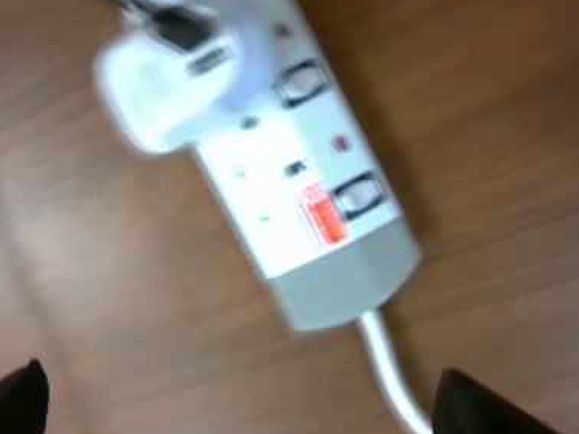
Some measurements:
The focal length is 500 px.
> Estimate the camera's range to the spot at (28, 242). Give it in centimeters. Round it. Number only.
27
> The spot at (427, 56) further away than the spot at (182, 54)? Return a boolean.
true
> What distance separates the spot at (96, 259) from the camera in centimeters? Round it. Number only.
27
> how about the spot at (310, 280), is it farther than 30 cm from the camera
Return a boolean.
false
